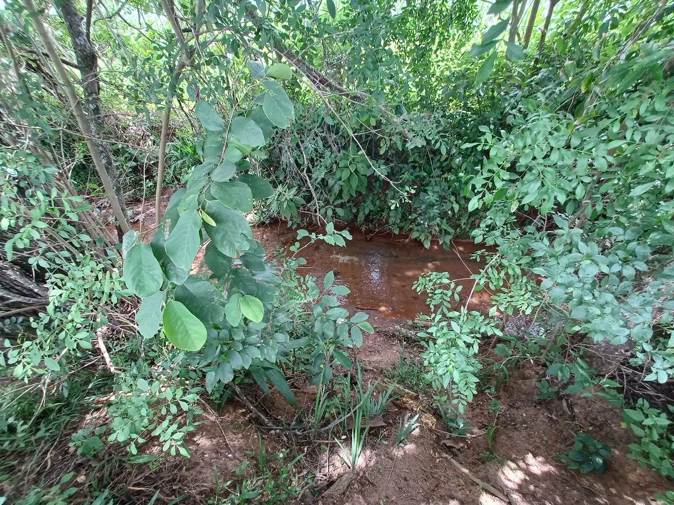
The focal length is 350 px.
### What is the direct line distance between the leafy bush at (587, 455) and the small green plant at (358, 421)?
approx. 94 centimeters

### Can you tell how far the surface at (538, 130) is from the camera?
approx. 108 centimeters

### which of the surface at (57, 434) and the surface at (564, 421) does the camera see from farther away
the surface at (564, 421)

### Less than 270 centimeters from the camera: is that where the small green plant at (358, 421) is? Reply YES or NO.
YES

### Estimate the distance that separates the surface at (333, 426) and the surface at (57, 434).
approx. 97 centimeters

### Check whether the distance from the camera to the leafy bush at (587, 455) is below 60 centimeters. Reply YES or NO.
NO

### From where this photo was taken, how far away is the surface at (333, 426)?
approx. 138 centimeters

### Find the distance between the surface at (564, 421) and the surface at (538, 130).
approx. 133 centimeters

